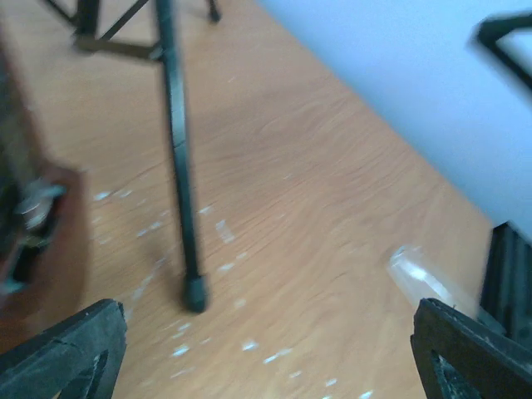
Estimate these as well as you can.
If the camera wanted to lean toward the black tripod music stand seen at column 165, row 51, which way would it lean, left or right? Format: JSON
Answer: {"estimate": "left"}
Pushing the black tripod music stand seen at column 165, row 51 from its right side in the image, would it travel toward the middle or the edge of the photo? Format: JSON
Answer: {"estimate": "the edge"}
